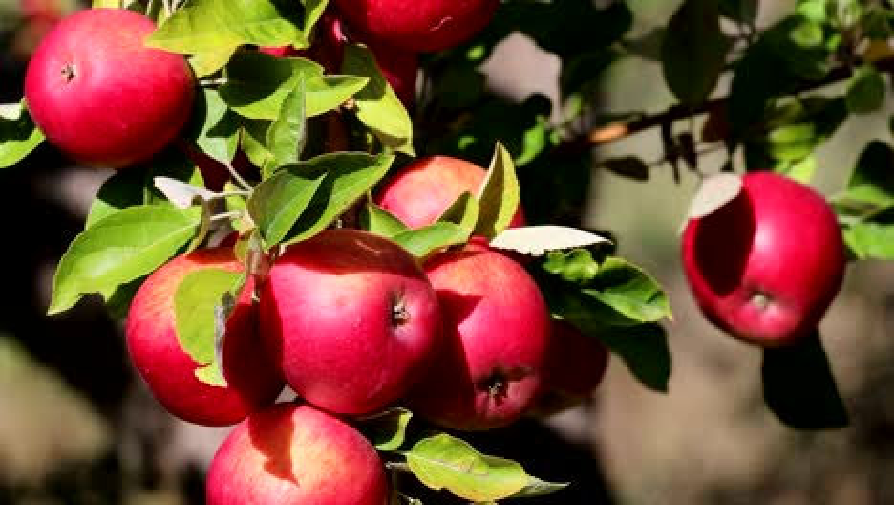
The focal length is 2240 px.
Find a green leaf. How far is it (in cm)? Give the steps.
Location: (121, 251)
Edges: (52, 295), (199, 209)
Apparent span = √((199 - 52)² + (295 - 209)²) = 170 px
Actual span ≈ 6.6 cm
Depth = focal length · actual span / apparent span = 2240 · 6.6 / 170 = 87.0 cm
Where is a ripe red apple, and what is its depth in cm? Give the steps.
Location: (484, 341)
Edges: (474, 429), (491, 249)
Apparent span = √((491 - 474)² + (429 - 249)²) = 181 px
Actual span ≈ 6.8 cm
Depth = focal length · actual span / apparent span = 2240 · 6.8 / 181 = 84.2 cm
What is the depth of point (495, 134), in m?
1.054
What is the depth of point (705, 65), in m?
1.089
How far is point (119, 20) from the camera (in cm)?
89.3
